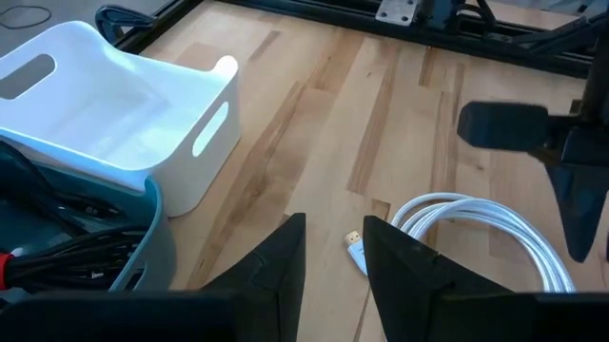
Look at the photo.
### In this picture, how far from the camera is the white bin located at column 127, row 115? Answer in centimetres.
33.3cm.

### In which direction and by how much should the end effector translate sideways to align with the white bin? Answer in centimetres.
Left: 20.6cm.

